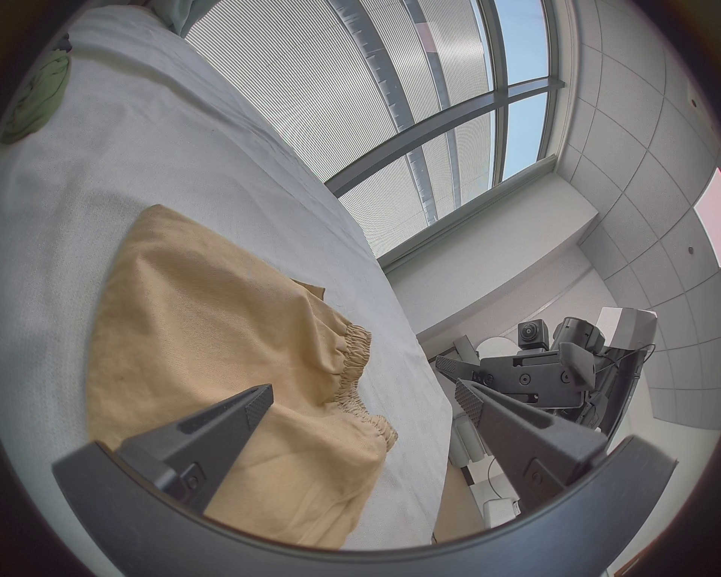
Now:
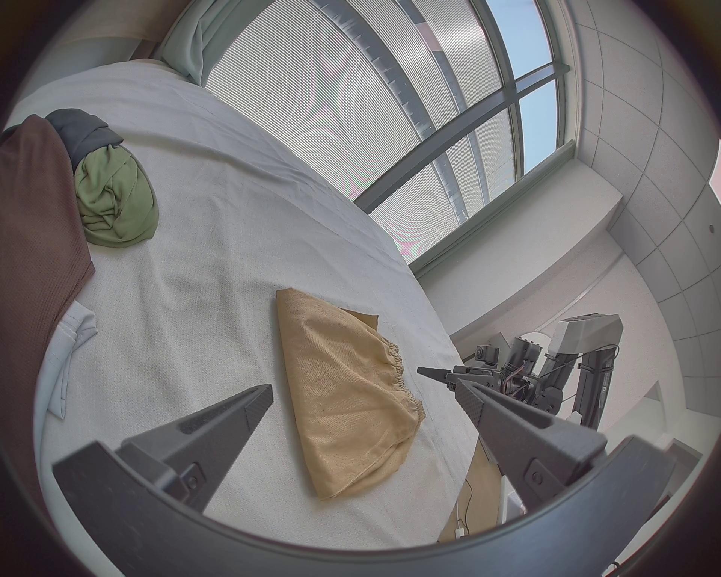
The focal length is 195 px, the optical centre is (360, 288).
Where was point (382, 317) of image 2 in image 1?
[334, 297]
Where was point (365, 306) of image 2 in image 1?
[310, 278]
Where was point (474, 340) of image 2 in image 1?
[438, 341]
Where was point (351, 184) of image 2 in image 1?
[319, 168]
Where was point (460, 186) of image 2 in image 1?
[435, 183]
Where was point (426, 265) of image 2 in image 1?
[390, 263]
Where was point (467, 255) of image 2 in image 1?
[435, 255]
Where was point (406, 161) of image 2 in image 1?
[384, 147]
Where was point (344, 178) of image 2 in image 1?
[313, 161]
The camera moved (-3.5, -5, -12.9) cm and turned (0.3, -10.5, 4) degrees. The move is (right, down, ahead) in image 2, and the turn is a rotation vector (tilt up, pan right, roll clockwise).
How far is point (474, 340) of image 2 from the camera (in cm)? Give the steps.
In image 1: (438, 341)
Lens distortion: too large to triangulate
Estimated depth ≈ 222.7 cm
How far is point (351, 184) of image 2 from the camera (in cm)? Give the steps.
In image 1: (319, 168)
Lens distortion: too large to triangulate
Estimated depth ≈ 131.7 cm
